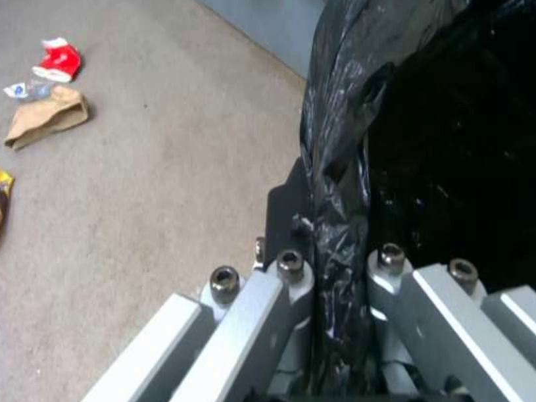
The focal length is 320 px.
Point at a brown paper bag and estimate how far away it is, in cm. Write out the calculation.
Pixel: (62, 111)
Edges: (10, 128), (84, 97)
Span in pixels = sqrt((84 - 10)**2 + (128 - 97)**2) = 80 px
Physical span ~ 18.0 cm
Distance from the camera = focal length * physical span / span in pixels = 320 * 18.0 / 80 = 72.0 cm
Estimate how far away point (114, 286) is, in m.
0.53
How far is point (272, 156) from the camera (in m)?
0.60
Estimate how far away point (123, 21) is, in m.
0.96
